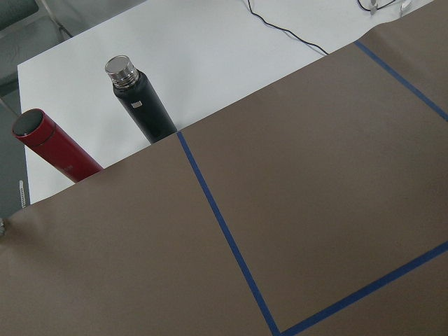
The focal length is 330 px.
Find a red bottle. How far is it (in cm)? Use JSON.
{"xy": [52, 150], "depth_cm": 59.3}
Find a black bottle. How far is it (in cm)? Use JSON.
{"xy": [140, 102], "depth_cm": 62.0}
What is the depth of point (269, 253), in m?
0.481
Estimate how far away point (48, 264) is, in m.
0.555
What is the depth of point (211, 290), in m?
0.473
